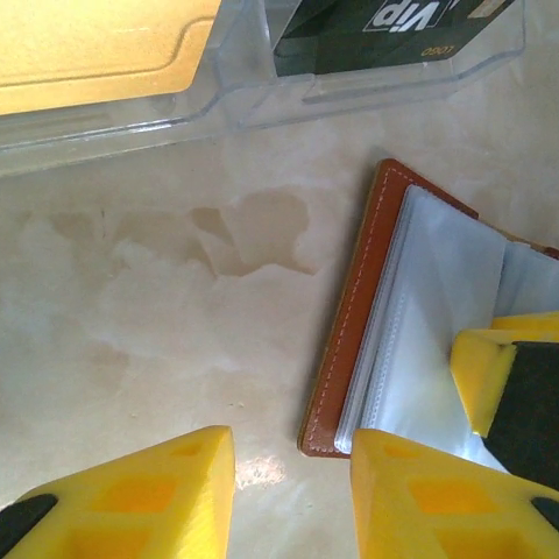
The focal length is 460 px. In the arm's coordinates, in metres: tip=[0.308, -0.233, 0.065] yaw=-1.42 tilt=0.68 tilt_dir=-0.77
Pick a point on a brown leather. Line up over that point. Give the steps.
Brown leather: at (394, 177)
Spot straight below the gripper: (199, 387)
Offset right in the image ≈ 0.066 m
Offset up in the image ≈ 0.067 m
Image right, in the arm's axes = (cos(yaw), sin(yaw)) = (cos(-1.42), sin(-1.42)) = (0.150, -0.989)
Image up, in the arm's axes = (-sin(yaw), cos(yaw)) = (0.989, 0.150)
Move = offset right · image right + offset up · image up = 0.066 · (0.150, -0.989) + 0.067 · (0.989, 0.150) = (0.076, -0.055) m
Goal = tip + move = (0.308, -0.233) + (0.076, -0.055) = (0.384, -0.288) m
Distance to move = √(0.076² + (-0.055)²) = 0.094 m
Lined up before the move (within 0.02 m)? 0.094 ≥ 0.02, so no
